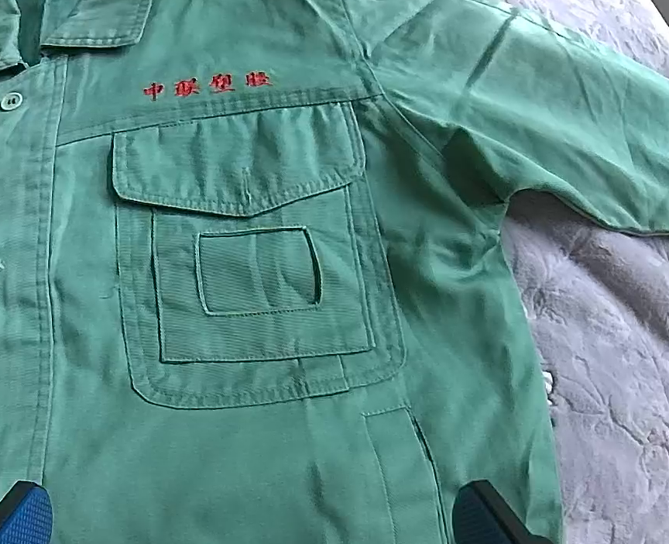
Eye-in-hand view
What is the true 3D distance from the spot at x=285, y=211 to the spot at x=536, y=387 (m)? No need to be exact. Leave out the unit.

0.15

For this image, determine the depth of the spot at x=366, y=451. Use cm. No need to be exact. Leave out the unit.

19

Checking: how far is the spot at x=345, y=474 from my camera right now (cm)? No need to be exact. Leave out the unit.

18

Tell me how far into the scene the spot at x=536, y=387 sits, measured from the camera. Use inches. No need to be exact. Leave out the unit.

9

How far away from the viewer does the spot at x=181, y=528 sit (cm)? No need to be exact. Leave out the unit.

16

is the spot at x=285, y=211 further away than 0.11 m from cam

yep

